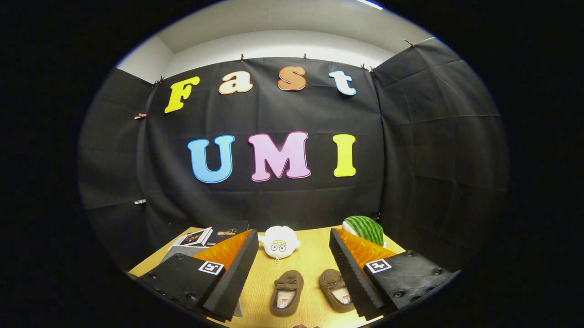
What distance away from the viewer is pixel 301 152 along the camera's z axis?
2.911 feet

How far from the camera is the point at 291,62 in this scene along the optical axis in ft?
2.680

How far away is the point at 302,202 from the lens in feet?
2.965

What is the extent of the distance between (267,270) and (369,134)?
1092 mm

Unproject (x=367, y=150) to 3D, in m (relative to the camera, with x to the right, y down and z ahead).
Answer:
(0.494, -0.159, 0.954)

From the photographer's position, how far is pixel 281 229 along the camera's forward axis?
600mm

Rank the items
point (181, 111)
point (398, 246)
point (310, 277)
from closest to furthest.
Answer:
point (310, 277)
point (398, 246)
point (181, 111)

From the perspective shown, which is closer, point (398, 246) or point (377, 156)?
point (398, 246)

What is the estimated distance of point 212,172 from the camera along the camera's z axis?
0.819 meters

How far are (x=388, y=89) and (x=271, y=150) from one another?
1025 mm

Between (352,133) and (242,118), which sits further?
(352,133)

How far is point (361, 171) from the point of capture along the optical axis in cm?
95.7

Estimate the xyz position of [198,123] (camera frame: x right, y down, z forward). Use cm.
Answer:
(-63.1, -34.7, 77.4)

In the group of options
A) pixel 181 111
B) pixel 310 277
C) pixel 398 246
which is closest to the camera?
pixel 310 277

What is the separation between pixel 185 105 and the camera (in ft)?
2.417

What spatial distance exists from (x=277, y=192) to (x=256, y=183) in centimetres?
14.2

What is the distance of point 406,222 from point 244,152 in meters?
1.185

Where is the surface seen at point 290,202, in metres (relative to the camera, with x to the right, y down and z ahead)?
(-0.034, 0.224, 0.893)

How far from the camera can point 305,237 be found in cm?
68.7

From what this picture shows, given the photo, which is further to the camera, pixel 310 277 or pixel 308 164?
pixel 308 164

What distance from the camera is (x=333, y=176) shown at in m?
0.927

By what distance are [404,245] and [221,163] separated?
1.390 m

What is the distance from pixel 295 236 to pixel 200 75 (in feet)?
4.471
